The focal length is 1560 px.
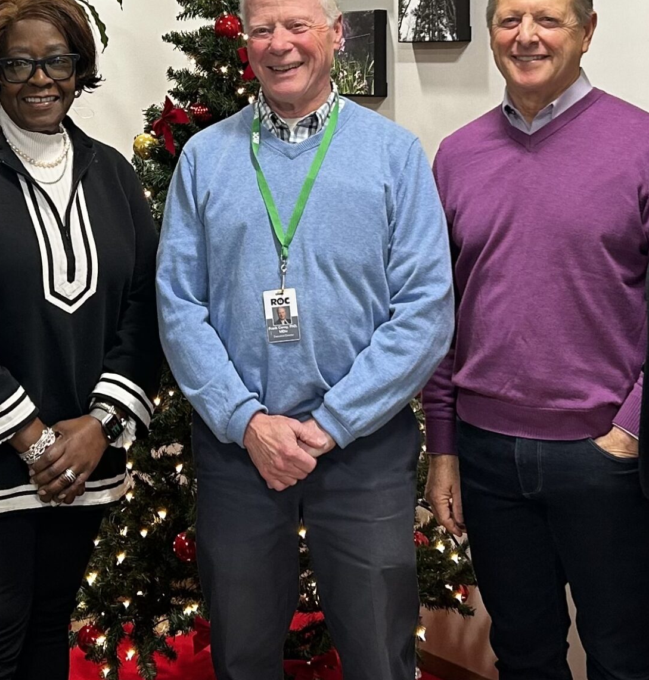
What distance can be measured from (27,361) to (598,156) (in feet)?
3.30

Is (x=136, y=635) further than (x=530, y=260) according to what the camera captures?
Yes

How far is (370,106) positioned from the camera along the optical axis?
4.10 metres

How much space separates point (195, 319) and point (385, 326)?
0.32m

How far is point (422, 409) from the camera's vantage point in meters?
3.01

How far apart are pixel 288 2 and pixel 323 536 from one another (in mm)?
889

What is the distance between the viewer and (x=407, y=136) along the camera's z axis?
262cm

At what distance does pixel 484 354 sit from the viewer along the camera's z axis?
2638 millimetres

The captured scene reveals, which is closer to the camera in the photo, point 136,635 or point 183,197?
point 183,197

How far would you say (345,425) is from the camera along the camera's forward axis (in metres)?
2.49

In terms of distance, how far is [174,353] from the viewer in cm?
259

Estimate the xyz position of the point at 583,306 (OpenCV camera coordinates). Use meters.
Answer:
(0.43, -0.06, 2.56)

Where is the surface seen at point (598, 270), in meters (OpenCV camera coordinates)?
(0.45, -0.11, 2.55)

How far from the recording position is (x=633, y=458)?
2556mm

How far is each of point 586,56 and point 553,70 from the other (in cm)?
88

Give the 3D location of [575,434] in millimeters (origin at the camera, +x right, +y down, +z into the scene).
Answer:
(416, 155, 2583)

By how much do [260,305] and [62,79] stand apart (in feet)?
1.68

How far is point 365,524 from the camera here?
2.59m

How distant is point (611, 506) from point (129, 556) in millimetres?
1095

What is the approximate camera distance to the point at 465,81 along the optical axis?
12.4ft

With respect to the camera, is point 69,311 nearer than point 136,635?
Yes
